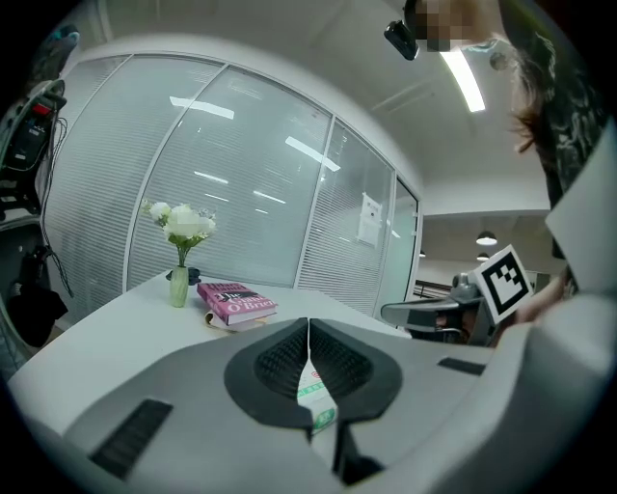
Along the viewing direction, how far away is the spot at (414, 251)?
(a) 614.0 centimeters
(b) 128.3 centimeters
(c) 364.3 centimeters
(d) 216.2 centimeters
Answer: (d) 216.2 centimeters
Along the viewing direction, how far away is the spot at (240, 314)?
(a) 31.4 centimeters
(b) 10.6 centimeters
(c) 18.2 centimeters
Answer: (a) 31.4 centimeters
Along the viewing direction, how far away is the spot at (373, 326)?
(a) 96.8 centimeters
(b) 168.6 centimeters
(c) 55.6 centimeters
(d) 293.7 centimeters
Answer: (c) 55.6 centimeters
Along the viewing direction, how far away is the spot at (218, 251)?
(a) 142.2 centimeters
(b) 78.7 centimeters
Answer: (b) 78.7 centimeters
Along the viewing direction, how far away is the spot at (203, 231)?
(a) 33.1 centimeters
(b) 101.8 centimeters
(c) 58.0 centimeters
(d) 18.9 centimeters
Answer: (a) 33.1 centimeters
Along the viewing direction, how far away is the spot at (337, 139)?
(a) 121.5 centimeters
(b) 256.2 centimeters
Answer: (a) 121.5 centimeters
